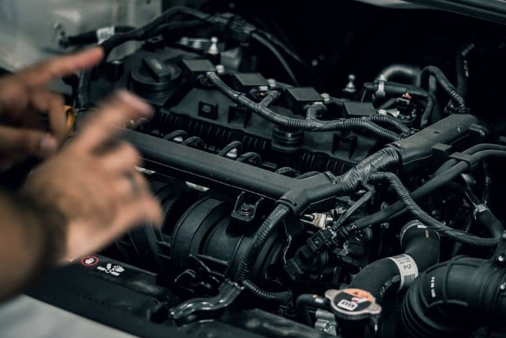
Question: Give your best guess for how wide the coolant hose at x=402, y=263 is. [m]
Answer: approximately 0.04 meters

